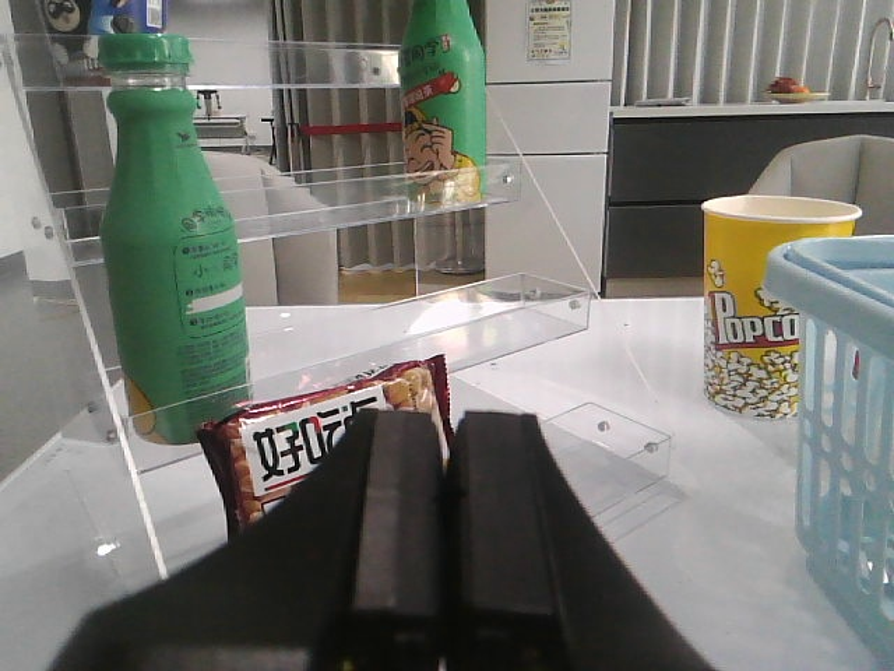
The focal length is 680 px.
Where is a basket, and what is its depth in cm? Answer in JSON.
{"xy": [845, 420], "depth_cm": 34.7}
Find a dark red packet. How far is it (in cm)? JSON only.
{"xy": [314, 434], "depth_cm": 35.0}
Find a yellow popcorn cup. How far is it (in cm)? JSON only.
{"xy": [768, 315], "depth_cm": 55.8}
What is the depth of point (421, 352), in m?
0.43
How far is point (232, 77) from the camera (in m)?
0.50
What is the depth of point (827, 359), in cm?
35.9
